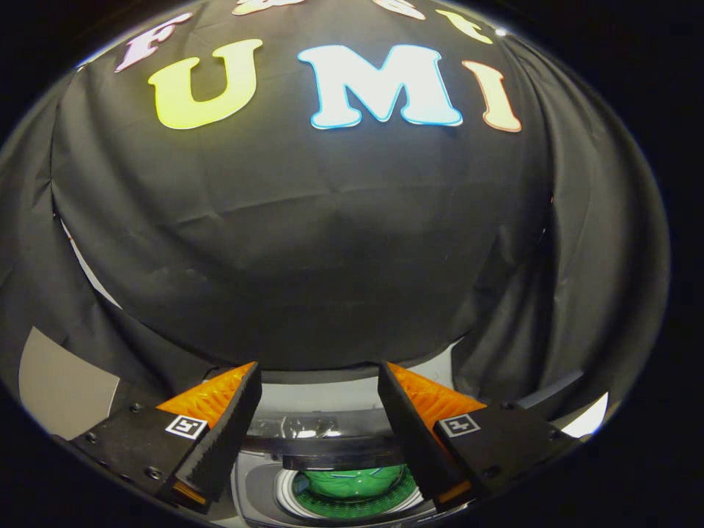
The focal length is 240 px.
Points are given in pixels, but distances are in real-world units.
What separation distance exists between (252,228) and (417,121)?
52.3 cm

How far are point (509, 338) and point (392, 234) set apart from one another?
0.74 metres

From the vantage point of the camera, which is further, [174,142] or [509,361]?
[509,361]

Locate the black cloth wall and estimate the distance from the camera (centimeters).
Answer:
(303, 242), 60.5 centimeters

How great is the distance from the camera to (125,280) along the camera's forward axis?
510 mm

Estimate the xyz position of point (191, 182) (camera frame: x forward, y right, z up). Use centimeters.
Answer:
(46.8, -40.3, 24.6)

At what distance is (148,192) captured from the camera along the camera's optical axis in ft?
1.43

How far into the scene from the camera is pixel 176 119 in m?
0.35

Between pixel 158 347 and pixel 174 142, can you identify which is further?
pixel 158 347

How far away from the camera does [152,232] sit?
1.651 feet

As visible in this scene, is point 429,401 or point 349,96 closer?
point 429,401

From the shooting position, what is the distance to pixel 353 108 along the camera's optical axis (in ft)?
1.39

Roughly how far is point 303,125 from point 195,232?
0.43 meters

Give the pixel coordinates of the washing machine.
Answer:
(259, 488)

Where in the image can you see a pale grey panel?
(64,392)

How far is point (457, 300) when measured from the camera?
2.804 ft

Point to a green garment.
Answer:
(350,480)

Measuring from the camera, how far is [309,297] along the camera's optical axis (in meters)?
0.71

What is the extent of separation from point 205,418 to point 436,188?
2.108 feet

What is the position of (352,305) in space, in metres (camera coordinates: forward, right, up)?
(0.753, 0.003, -0.153)

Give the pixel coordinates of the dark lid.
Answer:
[325,444]

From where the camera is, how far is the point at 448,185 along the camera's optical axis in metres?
0.56
